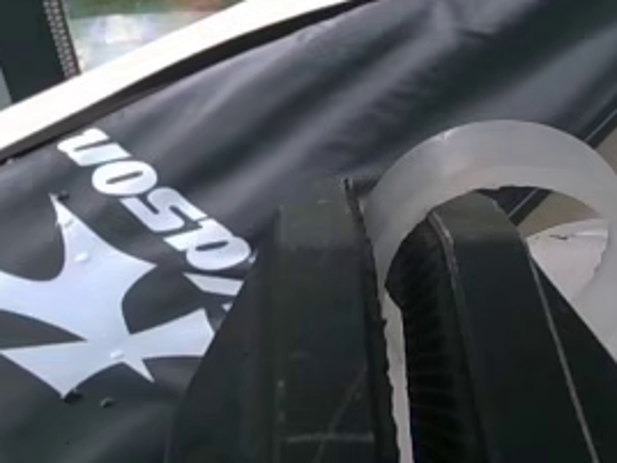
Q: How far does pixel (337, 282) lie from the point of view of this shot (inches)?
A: 3.0
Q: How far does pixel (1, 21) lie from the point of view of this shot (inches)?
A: 26.9
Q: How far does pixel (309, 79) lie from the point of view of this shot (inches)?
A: 16.8
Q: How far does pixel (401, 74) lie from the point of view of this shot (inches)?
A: 16.7
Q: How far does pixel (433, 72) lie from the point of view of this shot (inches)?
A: 16.7
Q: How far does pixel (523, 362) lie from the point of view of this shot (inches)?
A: 2.7
